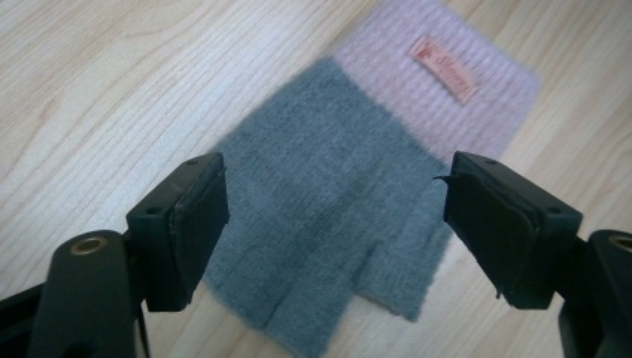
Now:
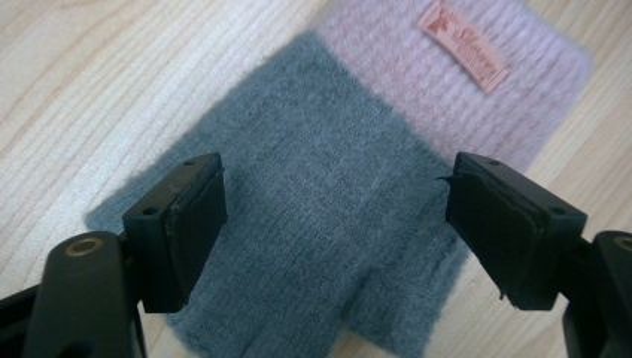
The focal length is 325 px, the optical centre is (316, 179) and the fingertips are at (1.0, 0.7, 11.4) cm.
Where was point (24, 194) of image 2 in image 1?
[90, 184]
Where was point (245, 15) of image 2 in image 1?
[271, 45]
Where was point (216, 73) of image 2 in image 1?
[248, 90]
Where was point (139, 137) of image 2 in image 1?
[185, 139]
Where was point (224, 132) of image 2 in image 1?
[261, 132]
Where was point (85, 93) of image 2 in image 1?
[142, 103]
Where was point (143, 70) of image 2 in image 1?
[190, 86]
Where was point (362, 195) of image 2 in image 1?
[369, 181]
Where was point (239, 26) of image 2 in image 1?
[267, 53]
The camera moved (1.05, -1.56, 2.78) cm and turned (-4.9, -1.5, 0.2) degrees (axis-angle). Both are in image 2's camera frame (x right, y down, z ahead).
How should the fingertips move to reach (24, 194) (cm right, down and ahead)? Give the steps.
Match in image 1: (90, 184)
Lens distortion: small
Corrected for the turn = (90, 184) rotated by (4.9, 1.5, -0.2) degrees = (102, 157)
Shift in x = 102 - 24 = 78 px
Pixels from centre = 102 - 316 = -214 px
Depth = (focal length * move right - pixels from centre * move ahead) / shift = (325 * 1.05 - (-214) * 2.78) / 78 = (341.25 - (-594.92)) / 78 = 936.17 / 78 = 12.0 cm
Right of the camera = (x - centre x) * depth / focal length = (24 - 316) * 12.0 / 325 = -10.8 cm
Down from the camera = (y - centre y) * depth / focal length = (194 - 179) * 12.0 / 325 = 0.6 cm
From the fingertips = (right, down, depth) - fingertips = (-10.8, 0.6, 12.0) - (1.0, 0.7, 11.4) = (-11.8, -0.1, 0.6) cm
Would closing now pinch that exact spot? no
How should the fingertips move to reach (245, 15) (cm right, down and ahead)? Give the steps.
Match in image 1: (271, 45)
Lens distortion: small
Corrected for the turn = (271, 45) rotated by (4.9, 1.5, -0.2) degrees = (277, 12)
Shift in x = 277 - 245 = 32 px
Pixels from centre = 277 - 316 = -39 px
Depth = (focal length * move right - pixels from centre * move ahead) / shift = (325 * 1.05 - (-39) * 2.78) / 32 = (341.25 - (-108.42)) / 32 = 449.67 / 32 = 14.1 cm
Right of the camera = (x - centre x) * depth / focal length = (245 - 316) * 14.1 / 325 = -3.1 cm
Down from the camera = (y - centre y) * depth / focal length = (15 - 179) * 14.1 / 325 = -7.1 cm
From the fingertips = (right, down, depth) - fingertips = (-3.1, -7.1, 14.1) - (1.0, 0.7, 11.4) = (-4.1, -7.8, 2.7) cm
Would closing now pinch that exact spot? no
